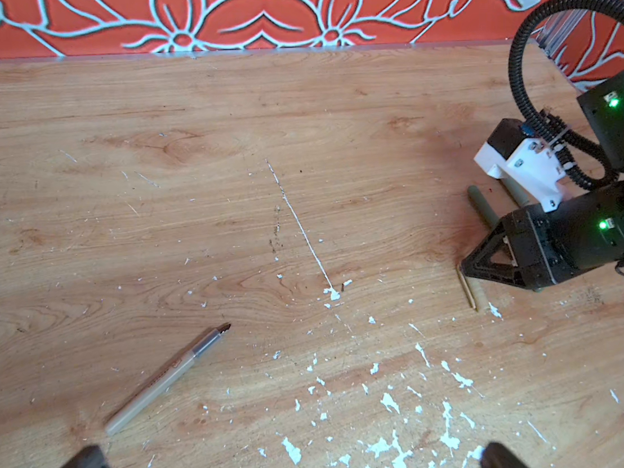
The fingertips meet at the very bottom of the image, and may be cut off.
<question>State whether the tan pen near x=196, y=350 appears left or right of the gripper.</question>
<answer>left</answer>
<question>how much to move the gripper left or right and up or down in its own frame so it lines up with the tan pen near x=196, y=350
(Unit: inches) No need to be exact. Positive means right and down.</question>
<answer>-3, 5</answer>
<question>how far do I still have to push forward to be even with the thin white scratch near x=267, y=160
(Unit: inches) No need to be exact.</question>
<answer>15</answer>
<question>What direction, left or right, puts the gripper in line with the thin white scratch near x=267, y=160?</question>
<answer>left</answer>
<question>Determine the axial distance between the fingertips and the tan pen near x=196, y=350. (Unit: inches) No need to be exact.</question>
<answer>8</answer>
